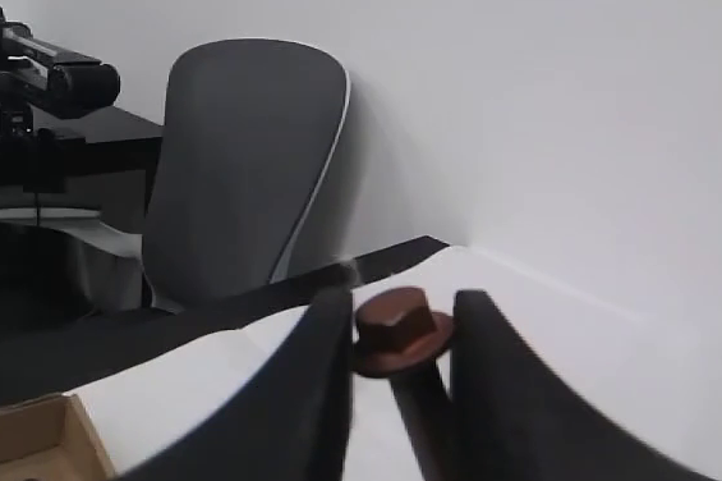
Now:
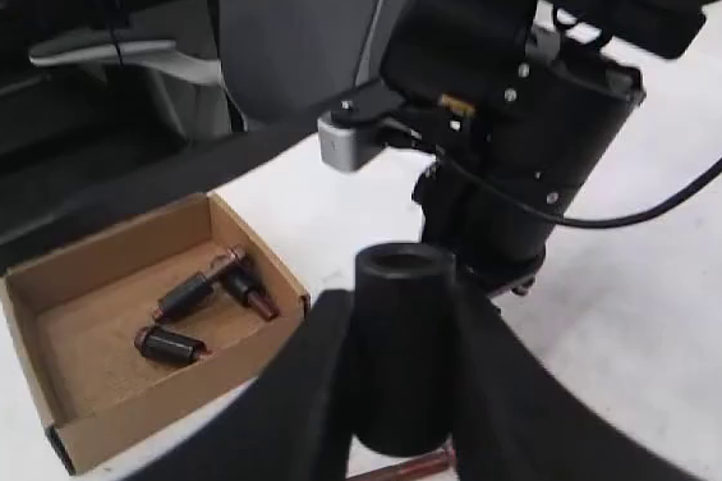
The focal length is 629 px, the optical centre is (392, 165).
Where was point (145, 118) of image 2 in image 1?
[54, 281]
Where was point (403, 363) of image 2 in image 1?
moved
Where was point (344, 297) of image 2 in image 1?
on the gripper
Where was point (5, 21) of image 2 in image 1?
out of view
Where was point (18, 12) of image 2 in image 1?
out of view
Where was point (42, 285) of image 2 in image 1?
out of view
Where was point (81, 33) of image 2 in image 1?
[4, 193]
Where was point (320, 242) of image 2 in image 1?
hidden
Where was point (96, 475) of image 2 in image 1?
out of view
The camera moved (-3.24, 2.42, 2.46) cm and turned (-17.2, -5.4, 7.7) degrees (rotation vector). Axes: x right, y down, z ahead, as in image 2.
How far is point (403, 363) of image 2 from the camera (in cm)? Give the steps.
Match in image 1: it moved, so can't triangulate
Estimated depth ≈ 10.4 cm
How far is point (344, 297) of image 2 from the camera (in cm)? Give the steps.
Match in image 1: it moves with the camera, so can't triangulate
Estimated depth ≈ 11.1 cm
